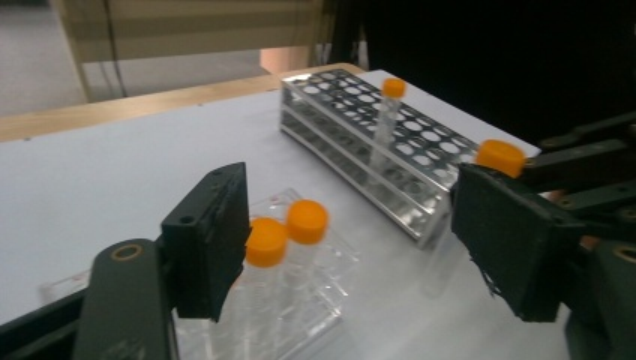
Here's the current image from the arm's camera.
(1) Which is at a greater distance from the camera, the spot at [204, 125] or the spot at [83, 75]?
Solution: The spot at [83, 75].
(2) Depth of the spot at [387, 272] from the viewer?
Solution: 287mm.
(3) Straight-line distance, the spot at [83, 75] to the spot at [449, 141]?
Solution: 1623mm.
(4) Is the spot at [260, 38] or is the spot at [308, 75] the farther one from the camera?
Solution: The spot at [260, 38].
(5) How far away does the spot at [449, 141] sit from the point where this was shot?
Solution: 330mm.
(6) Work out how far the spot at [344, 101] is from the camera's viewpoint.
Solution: 375mm.
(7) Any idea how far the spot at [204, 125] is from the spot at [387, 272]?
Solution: 299mm.
